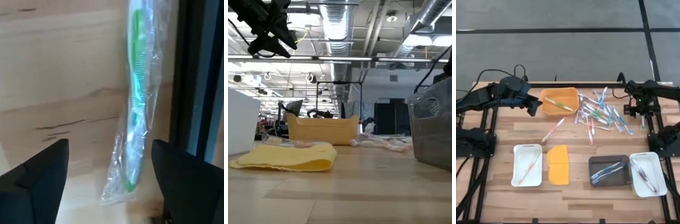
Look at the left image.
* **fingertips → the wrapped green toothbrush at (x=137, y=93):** 0.03 m
